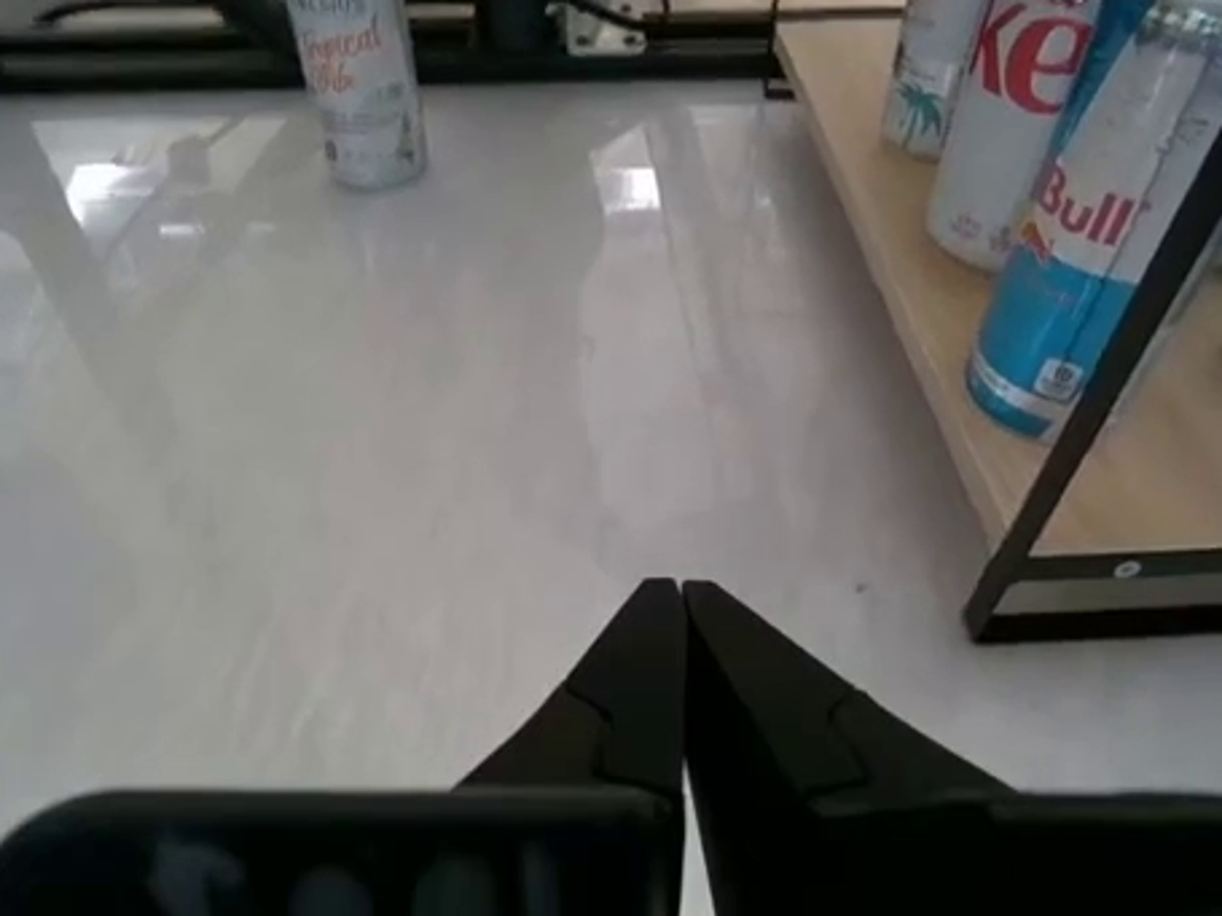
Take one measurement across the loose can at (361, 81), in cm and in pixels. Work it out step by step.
Real size ≈ 5.4 cm
Edge pixels: (309, 89), (415, 74)
Apparent size = √((415 − 309)² + (89 − 74)²) = 107 px
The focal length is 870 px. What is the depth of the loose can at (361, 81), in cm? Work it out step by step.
Depth = focal length × real size / apparent size = 870 × 5.4 / 107 = 43.9 cm
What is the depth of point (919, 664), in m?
0.280
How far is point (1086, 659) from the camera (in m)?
0.280
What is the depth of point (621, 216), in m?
0.462
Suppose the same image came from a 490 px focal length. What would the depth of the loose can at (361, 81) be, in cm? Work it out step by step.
Depth = focal length × real size / apparent size = 490 × 5.4 / 107 = 24.7 cm
